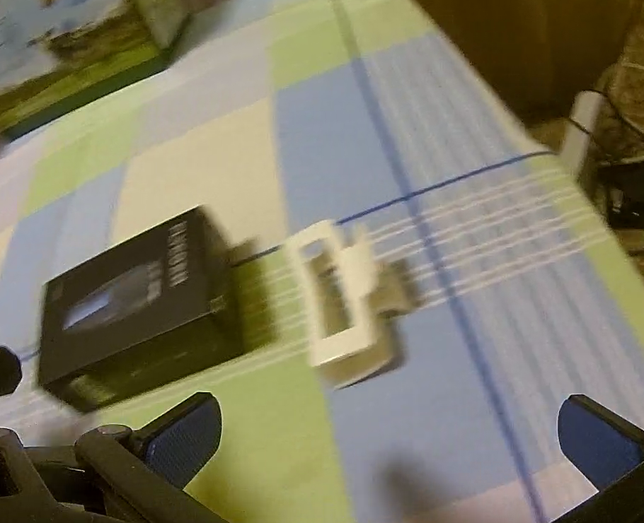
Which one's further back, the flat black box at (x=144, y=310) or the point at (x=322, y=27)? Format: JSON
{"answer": "point at (x=322, y=27)"}
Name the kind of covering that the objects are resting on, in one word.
Tablecloth
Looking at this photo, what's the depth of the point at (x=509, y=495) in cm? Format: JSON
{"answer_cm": 19.4}
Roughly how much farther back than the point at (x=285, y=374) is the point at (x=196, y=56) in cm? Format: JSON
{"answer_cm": 26.7}
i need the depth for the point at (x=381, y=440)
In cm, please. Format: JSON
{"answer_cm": 23.0}
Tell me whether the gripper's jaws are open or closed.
The gripper's jaws are open.
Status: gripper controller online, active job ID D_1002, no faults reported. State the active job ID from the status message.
Job ID D_1002
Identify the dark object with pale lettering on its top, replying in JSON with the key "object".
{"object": "box"}
